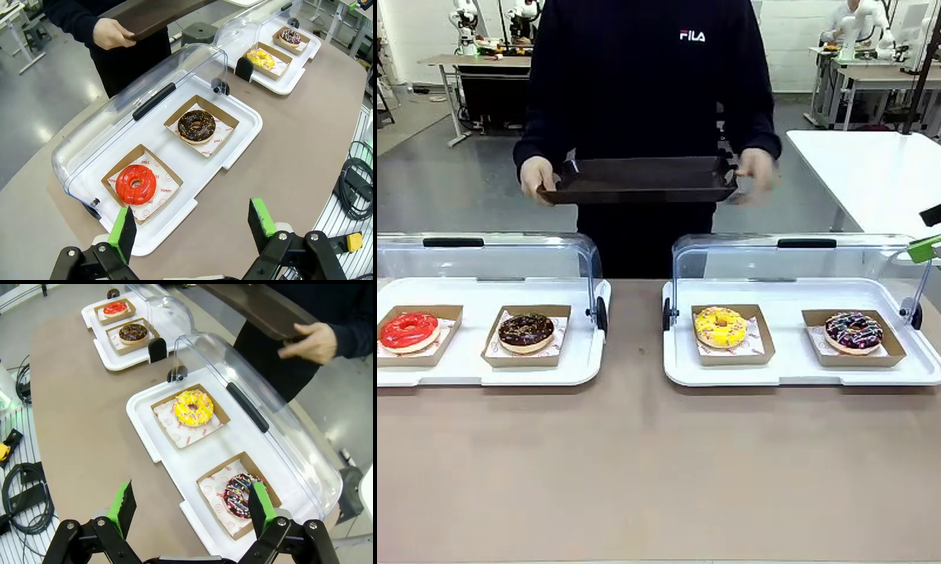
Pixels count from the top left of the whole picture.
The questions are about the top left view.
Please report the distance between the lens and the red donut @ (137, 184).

Along the camera's viewing axis, the red donut @ (137, 184) is 44.7cm out.

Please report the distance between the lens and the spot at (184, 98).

Along the camera's viewing axis, the spot at (184, 98) is 57.9cm out.

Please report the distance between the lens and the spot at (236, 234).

Along the camera's viewing axis, the spot at (236, 234) is 41.4cm out.

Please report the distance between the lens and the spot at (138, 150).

Along the camera's viewing axis, the spot at (138, 150) is 48.7cm out.

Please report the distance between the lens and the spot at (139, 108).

Along the camera's viewing axis, the spot at (139, 108) is 33.0cm out.

